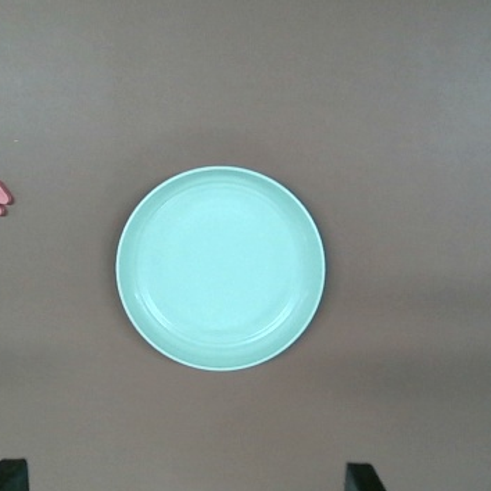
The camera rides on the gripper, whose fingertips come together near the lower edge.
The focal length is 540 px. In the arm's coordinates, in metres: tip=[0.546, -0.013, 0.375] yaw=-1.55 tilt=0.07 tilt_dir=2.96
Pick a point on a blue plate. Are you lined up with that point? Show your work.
Blue plate: at (221, 255)
Going straight down, the gripper lands at: (217, 270)
Offset right in the picture ≈ 0.004 m
Offset up in the picture ≈ 0.015 m
Picture right, in the arm's axes = (cos(yaw), sin(yaw)) = (cos(-1.55), sin(-1.55)) = (0.021, -1.000)
Picture up, in the arm's axes = (-sin(yaw), cos(yaw)) = (1.000, 0.021)
Move = offset right × picture right + offset up × picture up = 0.004 × (0.021, -1.000) + 0.015 × (1.000, 0.021) = (0.015, -0.004) m
Target = tip + move = (0.546, -0.013) + (0.015, -0.004) = (0.561, -0.017) m
Distance to move = √(0.015² + (-0.004)²) = 0.016 m
Lined up (within 0.02 m)? 0.016 < 0.02, so yes
